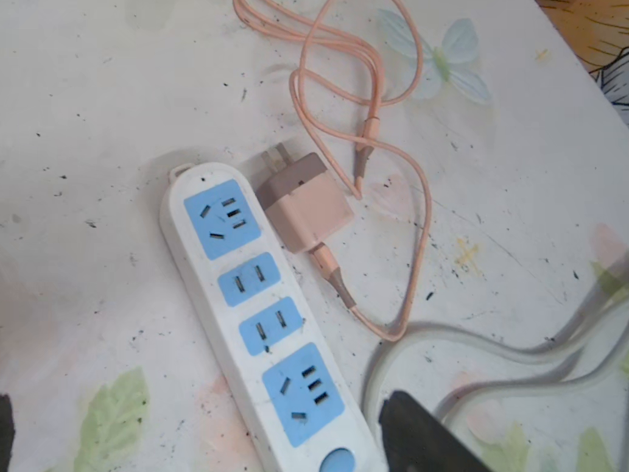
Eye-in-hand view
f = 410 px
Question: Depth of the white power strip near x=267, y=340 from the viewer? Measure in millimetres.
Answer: Around 214 millimetres.

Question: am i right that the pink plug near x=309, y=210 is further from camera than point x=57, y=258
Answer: Yes.

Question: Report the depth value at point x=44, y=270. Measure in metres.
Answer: Around 0.190 metres.

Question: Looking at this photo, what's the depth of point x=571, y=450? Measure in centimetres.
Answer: Around 33.0 centimetres.

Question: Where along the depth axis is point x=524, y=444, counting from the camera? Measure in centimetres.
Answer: Around 31.3 centimetres.

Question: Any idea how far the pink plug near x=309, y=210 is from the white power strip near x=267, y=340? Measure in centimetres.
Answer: Around 7.5 centimetres.

